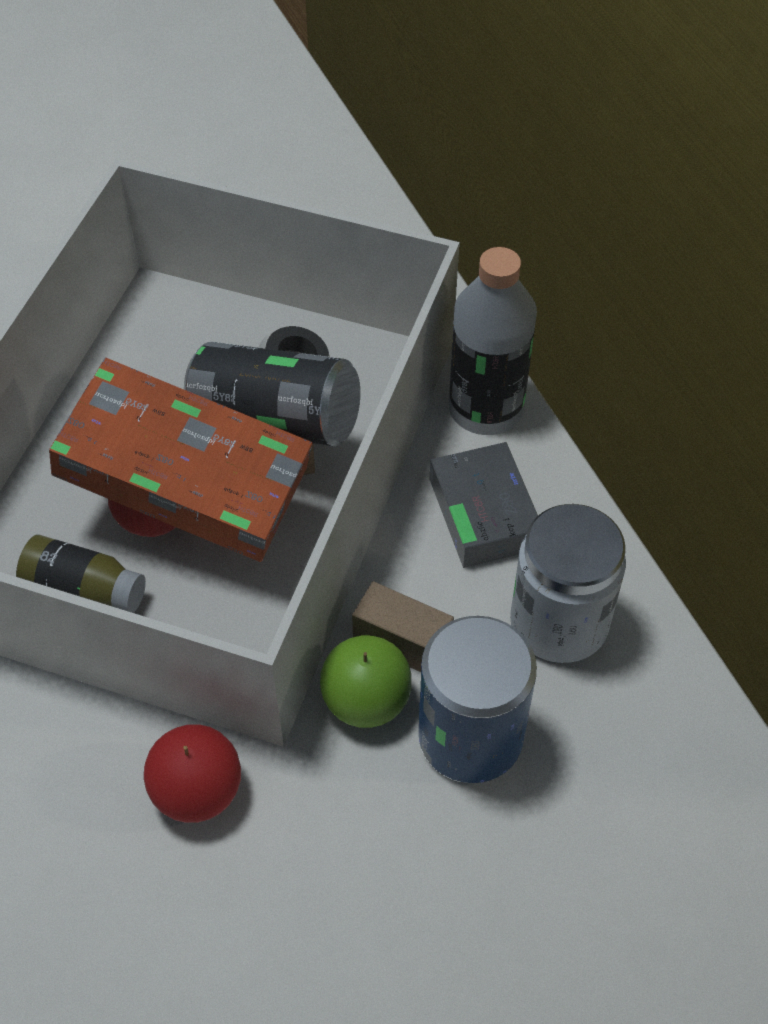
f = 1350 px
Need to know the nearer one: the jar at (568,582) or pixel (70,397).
the jar at (568,582)
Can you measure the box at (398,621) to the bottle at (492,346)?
8.8 inches
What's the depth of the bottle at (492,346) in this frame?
40.2 inches
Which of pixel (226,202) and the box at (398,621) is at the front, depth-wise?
the box at (398,621)
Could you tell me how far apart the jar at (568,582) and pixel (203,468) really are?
10.8 inches
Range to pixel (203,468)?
38.3 inches
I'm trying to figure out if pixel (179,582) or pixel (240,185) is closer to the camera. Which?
pixel (179,582)
